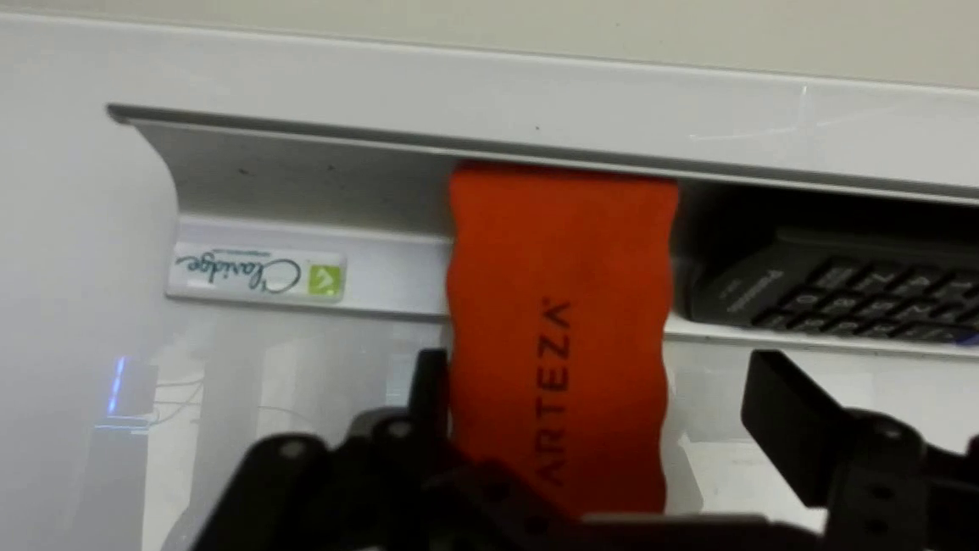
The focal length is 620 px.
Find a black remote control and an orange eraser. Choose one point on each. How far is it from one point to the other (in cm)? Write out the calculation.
Black remote control: pixel (881, 287), depth ~ 16.5 cm
Orange eraser: pixel (560, 272), depth ~ 15.5 cm
Offset in the image plane ~ 8.6 cm
Depth offset = 16.5 - 15.5 = 1.0 cm
Distance = sqrt(offset in the image plane**2 + depth offset**2) = sqrt(8.6**2 + 1.0**2) = 8.7 cm
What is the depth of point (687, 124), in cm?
22.0
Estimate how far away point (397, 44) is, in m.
0.21
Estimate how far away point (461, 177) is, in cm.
15.3
